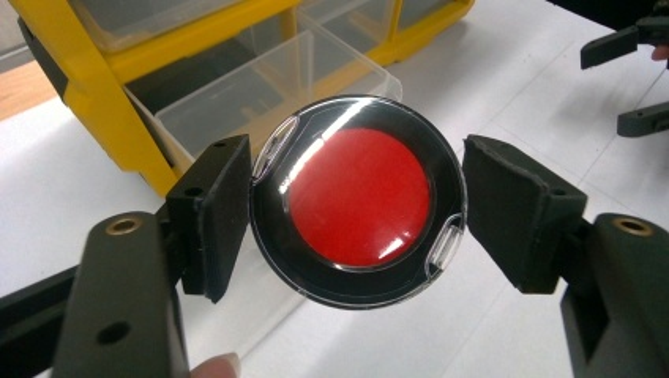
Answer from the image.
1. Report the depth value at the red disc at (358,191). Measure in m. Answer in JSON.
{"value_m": 0.090}
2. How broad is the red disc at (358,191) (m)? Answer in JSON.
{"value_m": 0.036}
